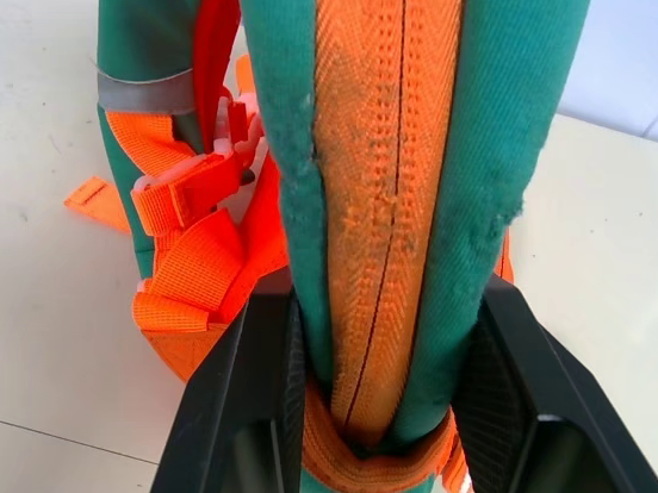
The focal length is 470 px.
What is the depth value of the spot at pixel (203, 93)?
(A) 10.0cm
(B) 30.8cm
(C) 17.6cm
C
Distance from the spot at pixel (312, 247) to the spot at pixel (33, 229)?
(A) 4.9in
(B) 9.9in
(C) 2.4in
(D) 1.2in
B
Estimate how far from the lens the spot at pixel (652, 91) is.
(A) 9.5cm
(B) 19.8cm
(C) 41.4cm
C
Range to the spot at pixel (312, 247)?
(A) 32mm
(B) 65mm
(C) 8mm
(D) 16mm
B
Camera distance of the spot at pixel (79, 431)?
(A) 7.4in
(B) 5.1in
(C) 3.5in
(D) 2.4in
A
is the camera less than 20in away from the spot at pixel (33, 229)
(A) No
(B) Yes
B
